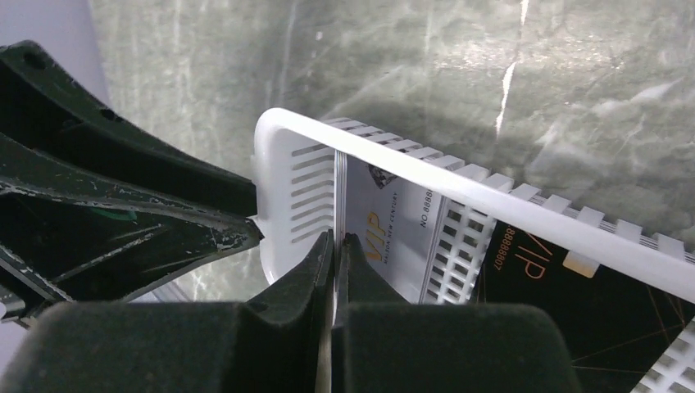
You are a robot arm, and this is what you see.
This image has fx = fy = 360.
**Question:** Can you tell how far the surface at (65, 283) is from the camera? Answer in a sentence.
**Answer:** The z-distance from the camera to the surface at (65, 283) is 14.6 cm.

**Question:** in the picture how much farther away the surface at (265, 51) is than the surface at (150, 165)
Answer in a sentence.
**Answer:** Taking the surface at (150, 165) as the reference, the surface at (265, 51) is farther away by 5.6 cm.

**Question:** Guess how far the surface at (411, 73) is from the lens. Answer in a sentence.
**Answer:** The surface at (411, 73) appears at a camera distance of 15.4 cm.

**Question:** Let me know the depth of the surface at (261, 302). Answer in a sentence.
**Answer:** Along the camera's viewing axis, the surface at (261, 302) is 7.7 cm out.

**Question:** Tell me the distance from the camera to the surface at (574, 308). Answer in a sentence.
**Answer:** The estimated depth of the surface at (574, 308) from the camera is 11.2 cm.

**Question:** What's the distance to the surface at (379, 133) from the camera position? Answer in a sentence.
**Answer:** The depth of the surface at (379, 133) is 16.4 cm.

